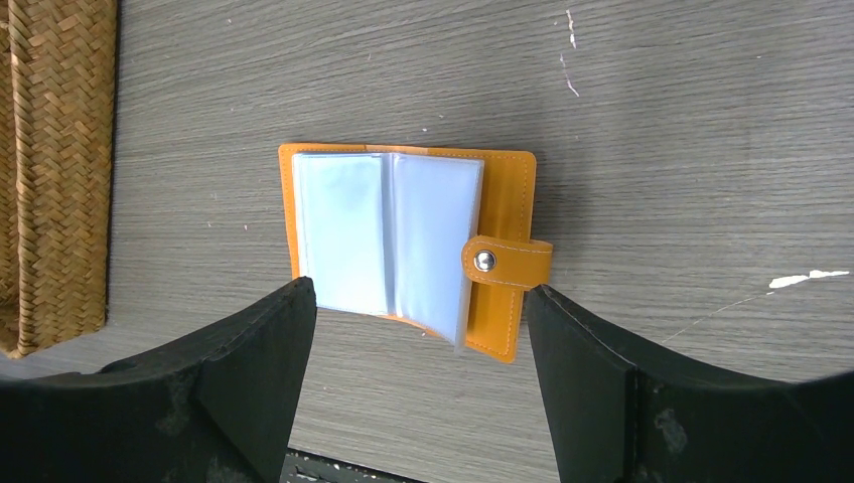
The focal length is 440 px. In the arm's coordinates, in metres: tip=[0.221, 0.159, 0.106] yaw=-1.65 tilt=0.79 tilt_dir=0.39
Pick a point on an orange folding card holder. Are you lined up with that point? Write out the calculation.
Orange folding card holder: pixel (517, 274)
Spot straight below the gripper: (469, 260)
Gap right in the image ≈ 0.020 m
Gap up in the image ≈ -0.005 m
Image right, in the arm's axes = (cos(yaw), sin(yaw)) = (cos(-1.65), sin(-1.65)) = (-0.079, -0.997)
Image up, in the arm's axes = (-sin(yaw), cos(yaw)) = (0.997, -0.079)
Move = gap right × image right + gap up × image up = 0.020 × (-0.079, -0.997) + (-0.005) × (0.997, -0.079) = (-0.007, -0.020) m
New position = tip + move = (0.221, 0.159) + (-0.007, -0.020) = (0.214, 0.139) m
Length of the move = √((-0.007)² + (-0.020)²) = 0.021 m
Lined up (within 0.02 m)? 0.021 ≥ 0.02, so no
